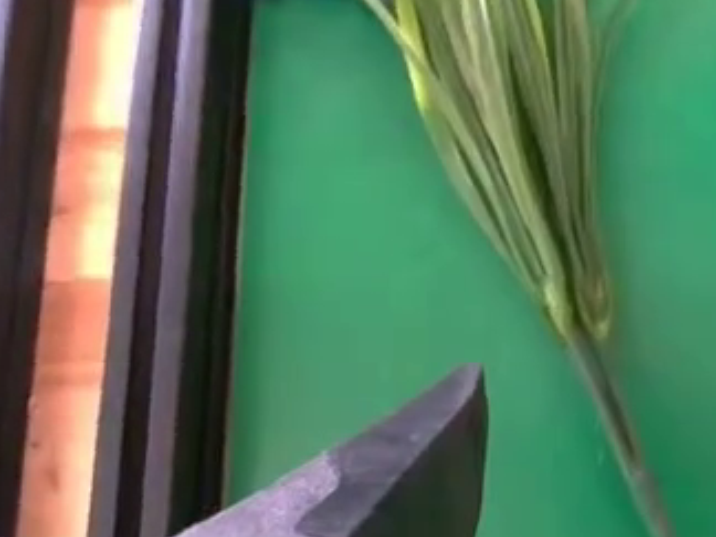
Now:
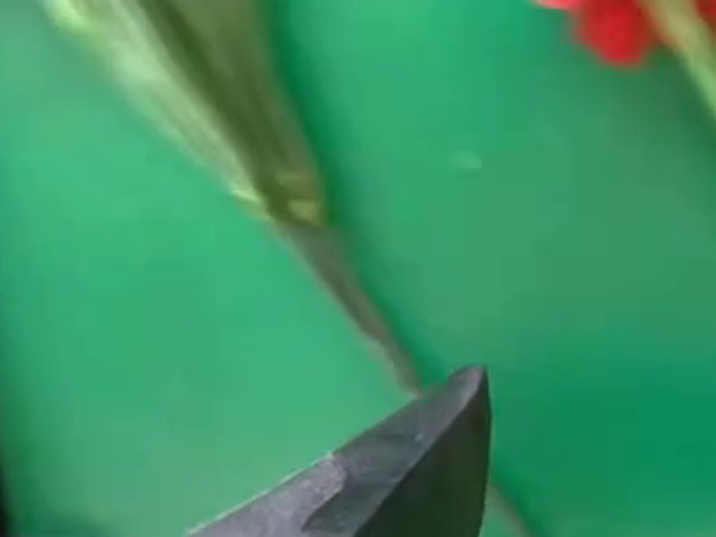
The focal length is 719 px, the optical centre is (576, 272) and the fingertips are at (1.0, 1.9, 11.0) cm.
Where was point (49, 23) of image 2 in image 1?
[411, 95]
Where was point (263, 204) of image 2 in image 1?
[563, 312]
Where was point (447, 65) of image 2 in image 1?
out of view
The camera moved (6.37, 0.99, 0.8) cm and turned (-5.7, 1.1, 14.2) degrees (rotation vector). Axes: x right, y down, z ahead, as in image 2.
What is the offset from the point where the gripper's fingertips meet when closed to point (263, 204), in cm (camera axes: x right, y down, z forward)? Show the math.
Same point in image 1: (563, 312)
Lens distortion: small
Corrected for the turn = (563, 312) rotated by (5.7, -1.1, -14.2) degrees = (551, 245)
Shift in x = 551 - 263 = 288 px
Pixels from centre = 551 - 576 = -25 px
Depth = (focal length * move right - pixels from centre * move ahead) / shift = (719 * 6.37 - (-25) * 0.8) / 288 = (4580.03 - (-20)) / 288 = 4600.03 / 288 = 16.0 cm
Right of the camera = (x - centre x) * depth / focal length = (263 - 576) * 16.0 / 719 = -7.0 cm
Down from the camera = (y - centre y) * depth / focal length = (204 - 272) * 16.0 / 719 = -1.5 cm
From the fingertips = (right, down, depth) - fingertips = (-7.0, -1.5, 16.0) - (1.0, 1.9, 11.0) = (-8.0, -3.4, 5.0) cm
Would closing now pinch that exact spot? no
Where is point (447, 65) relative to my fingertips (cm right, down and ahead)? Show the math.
Same point in image 1: out of view, so can't triangulate
Estimated depth: about 16.7 cm
Right of the camera = (x - centre x) * depth / focal length = (447 - 576) * 16.7 / 719 = -3.0 cm
Down from the camera = (y - centre y) * depth / focal length = (65 - 272) * 16.7 / 719 = -4.8 cm
From the fingertips = (right, down, depth) - fingertips = (-3.0, -4.8, 16.7) - (1.0, 1.9, 11.0) = (-4.0, -6.7, 5.7) cm
Would closing now pinch that exact spot? no
